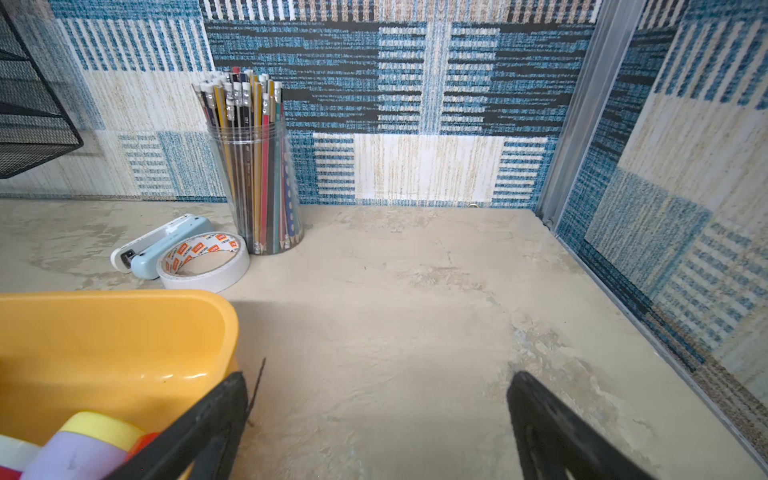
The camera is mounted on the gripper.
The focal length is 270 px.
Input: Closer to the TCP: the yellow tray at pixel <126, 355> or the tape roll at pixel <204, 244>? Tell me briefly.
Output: The yellow tray — that one's closer.
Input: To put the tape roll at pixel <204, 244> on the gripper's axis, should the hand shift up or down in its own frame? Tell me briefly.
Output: Move the gripper down.
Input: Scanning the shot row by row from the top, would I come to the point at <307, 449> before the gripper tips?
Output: No.
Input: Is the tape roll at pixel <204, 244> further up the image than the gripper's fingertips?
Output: Yes.
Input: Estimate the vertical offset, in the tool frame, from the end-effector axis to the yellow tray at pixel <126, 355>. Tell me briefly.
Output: Move the gripper 8.6 cm down.
